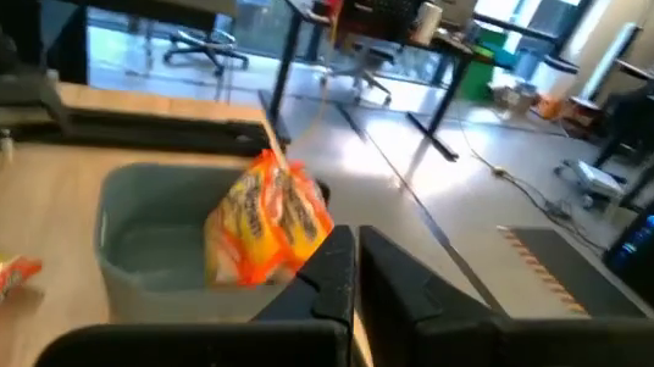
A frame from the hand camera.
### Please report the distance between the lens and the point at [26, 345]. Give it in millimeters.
296 millimeters

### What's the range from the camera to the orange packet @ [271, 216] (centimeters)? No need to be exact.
34 centimeters

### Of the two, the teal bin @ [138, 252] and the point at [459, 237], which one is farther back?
the point at [459, 237]

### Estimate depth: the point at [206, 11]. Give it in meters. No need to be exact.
0.74 meters

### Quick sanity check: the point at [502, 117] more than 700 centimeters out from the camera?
no

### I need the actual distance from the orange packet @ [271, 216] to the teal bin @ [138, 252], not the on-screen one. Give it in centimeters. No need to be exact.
15 centimeters

